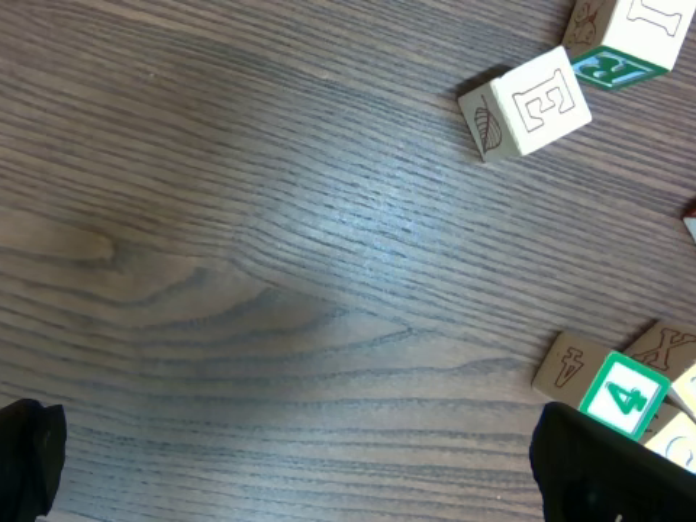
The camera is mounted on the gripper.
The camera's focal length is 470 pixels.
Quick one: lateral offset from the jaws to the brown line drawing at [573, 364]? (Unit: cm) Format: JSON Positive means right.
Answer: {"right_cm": 12.4}
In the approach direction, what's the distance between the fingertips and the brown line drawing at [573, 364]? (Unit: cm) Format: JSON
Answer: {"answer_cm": 8.7}
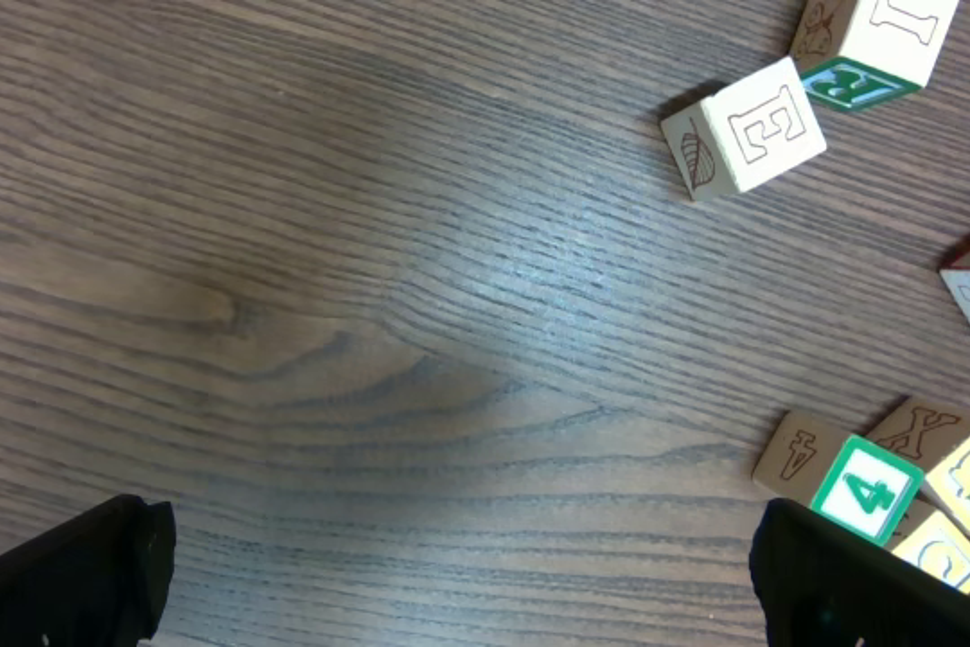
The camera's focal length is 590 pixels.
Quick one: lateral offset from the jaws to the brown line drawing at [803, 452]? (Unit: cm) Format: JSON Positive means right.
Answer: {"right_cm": 12.4}
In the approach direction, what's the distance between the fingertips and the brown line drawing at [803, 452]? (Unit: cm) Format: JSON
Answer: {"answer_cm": 8.7}
